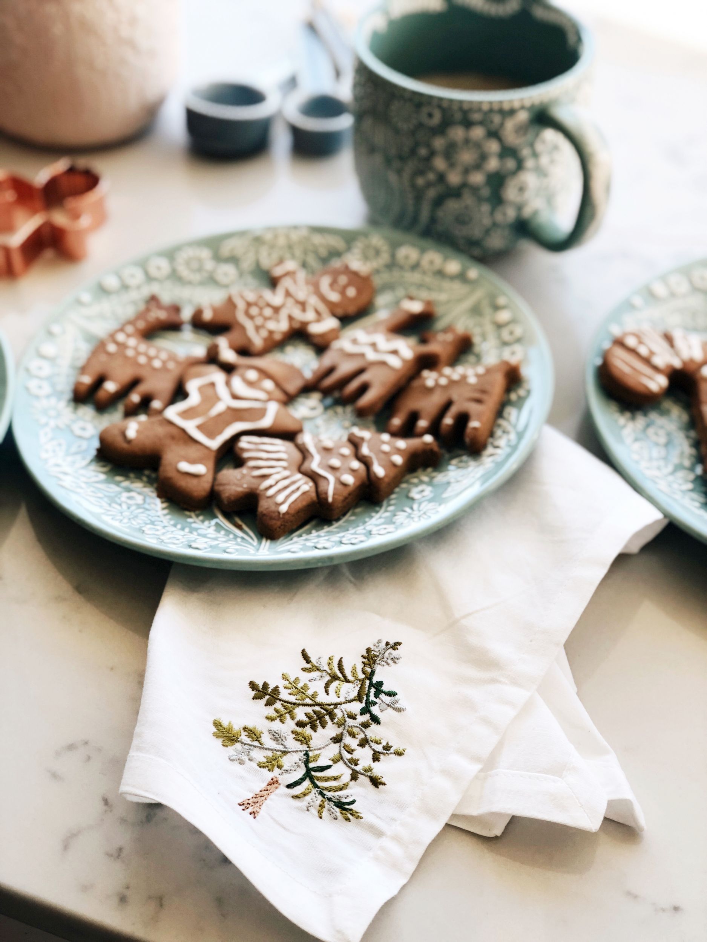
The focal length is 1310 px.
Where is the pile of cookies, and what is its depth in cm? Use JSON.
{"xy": [266, 390], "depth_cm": 52.6}
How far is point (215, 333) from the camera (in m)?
0.567
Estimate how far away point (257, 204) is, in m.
0.656
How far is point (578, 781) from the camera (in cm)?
42.3
